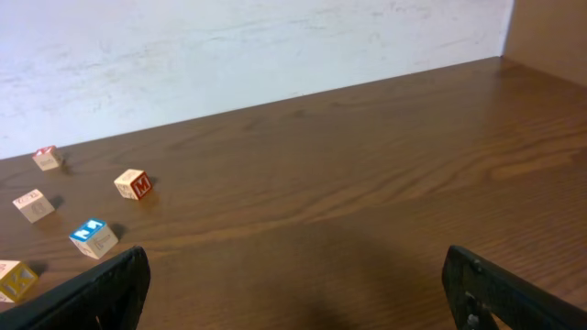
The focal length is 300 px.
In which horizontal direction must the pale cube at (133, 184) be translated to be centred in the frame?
right
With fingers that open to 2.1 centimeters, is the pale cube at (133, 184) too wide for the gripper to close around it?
yes
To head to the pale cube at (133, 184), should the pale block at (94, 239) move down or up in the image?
up
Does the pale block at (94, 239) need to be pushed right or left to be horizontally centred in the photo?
right
